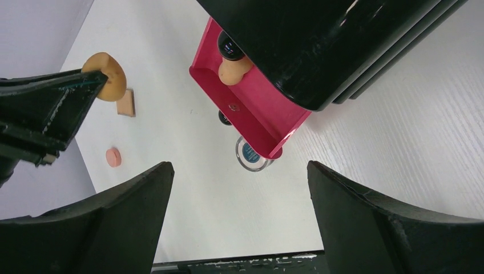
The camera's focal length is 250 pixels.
fingertips to the round silver compact, forward component along the approach axis only?
Answer:
137 millimetres
From the wrist camera, does the round silver compact show up left or right of the gripper?
Answer:
right
Sideways distance, fingertips to the shiny black knob at (230, 52)?
Answer:
left: 7 millimetres
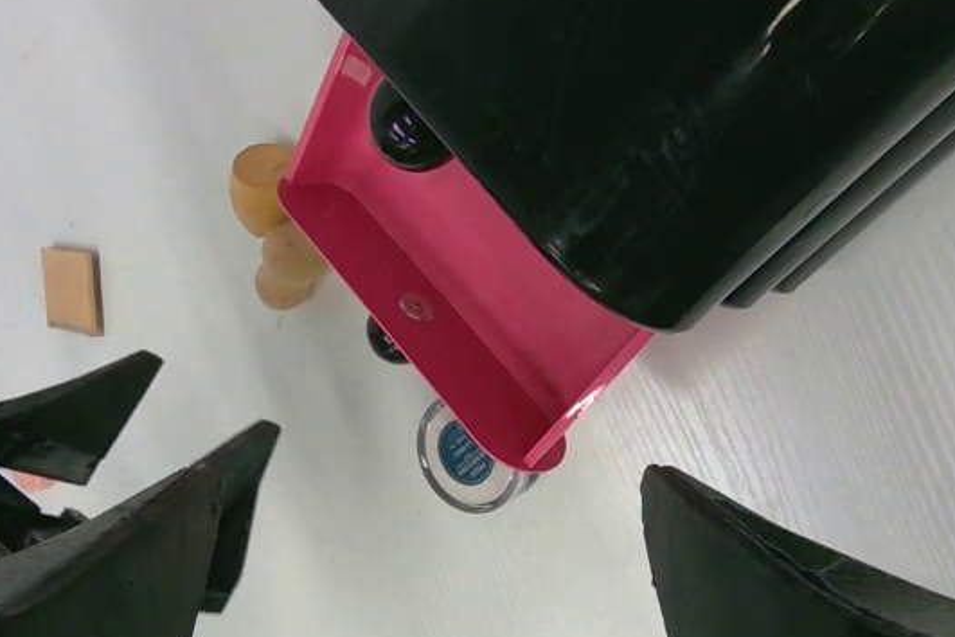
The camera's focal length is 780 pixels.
fingertips to the shiny black knob at (410, 148), forward component along the approach axis only?
Answer:
115 millimetres
From the wrist camera, does the round silver compact show up left or right of the gripper?
Answer:
right
Sideways distance, fingertips to the shiny black knob at (410, 148)?
Answer:
left: 4 millimetres
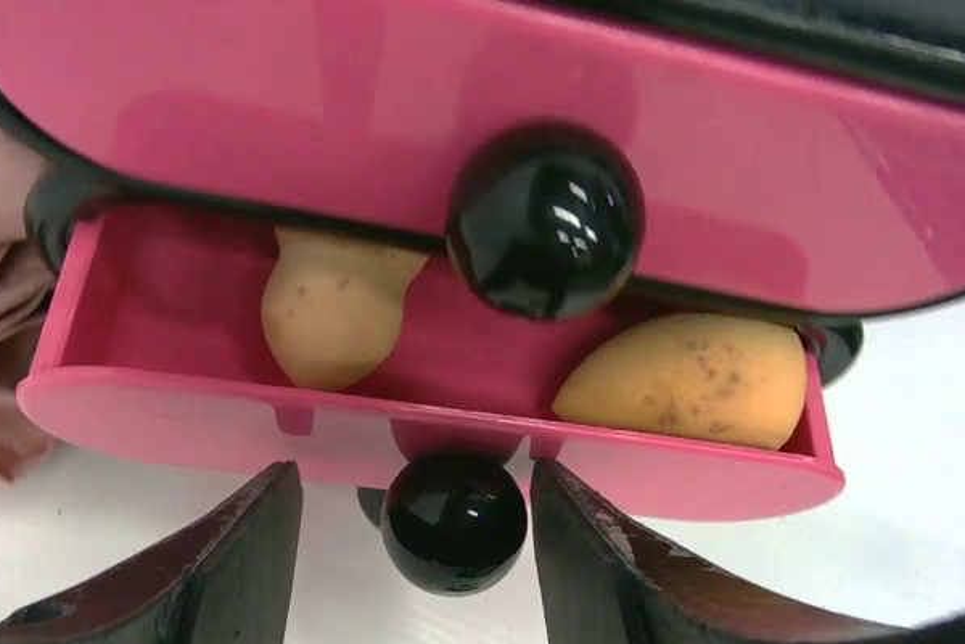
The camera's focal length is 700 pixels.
Sideways distance, fingertips to the black knob at (454, 514)?
Answer:
right: 8 millimetres
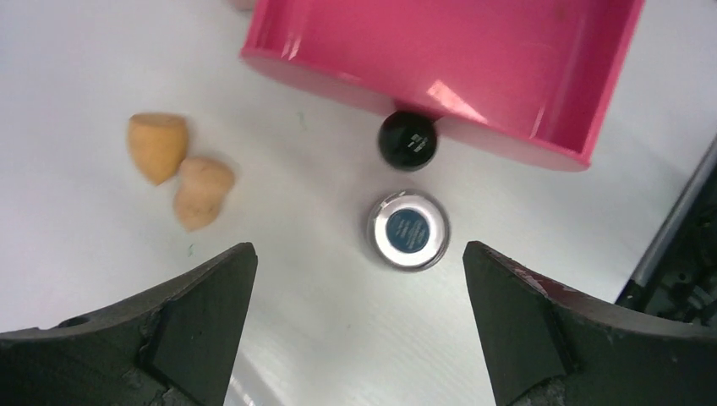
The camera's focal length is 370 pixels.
Sideways distance, fingertips to the black knob at (407, 134)?
Answer:
right: 23 millimetres
